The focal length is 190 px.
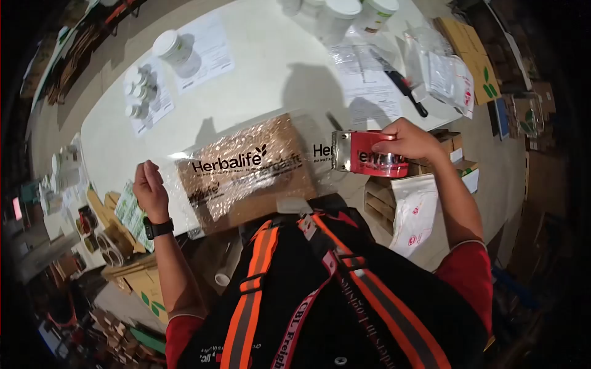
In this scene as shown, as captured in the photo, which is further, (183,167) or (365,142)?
(183,167)

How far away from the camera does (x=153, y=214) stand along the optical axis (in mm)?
264

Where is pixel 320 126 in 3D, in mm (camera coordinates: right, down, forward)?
(86, -182, 544)

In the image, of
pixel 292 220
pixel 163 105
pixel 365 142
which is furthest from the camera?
pixel 163 105

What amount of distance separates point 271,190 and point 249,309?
0.975 feet

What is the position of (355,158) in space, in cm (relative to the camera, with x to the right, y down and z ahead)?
(11.9, -5.2, 33.6)

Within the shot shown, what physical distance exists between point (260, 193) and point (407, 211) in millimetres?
805

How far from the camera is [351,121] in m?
0.553

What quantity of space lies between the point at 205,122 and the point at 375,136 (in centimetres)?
49.0

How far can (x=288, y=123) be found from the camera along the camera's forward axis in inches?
17.06

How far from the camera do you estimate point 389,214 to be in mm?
1003

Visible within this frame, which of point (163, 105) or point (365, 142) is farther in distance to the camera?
point (163, 105)

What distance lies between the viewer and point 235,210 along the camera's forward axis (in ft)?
1.531

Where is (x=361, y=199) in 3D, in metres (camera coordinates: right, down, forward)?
(0.552, 0.099, 1.424)

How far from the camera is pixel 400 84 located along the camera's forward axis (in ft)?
1.754

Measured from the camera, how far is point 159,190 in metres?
0.273

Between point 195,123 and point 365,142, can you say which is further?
point 195,123

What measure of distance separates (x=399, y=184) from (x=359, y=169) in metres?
0.727

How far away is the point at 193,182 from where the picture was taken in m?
0.445

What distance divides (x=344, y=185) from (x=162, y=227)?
1319 mm

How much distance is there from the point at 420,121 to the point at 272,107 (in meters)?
0.562

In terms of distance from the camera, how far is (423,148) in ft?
0.801

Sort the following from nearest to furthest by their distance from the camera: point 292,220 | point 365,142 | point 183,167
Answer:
point 365,142 → point 292,220 → point 183,167
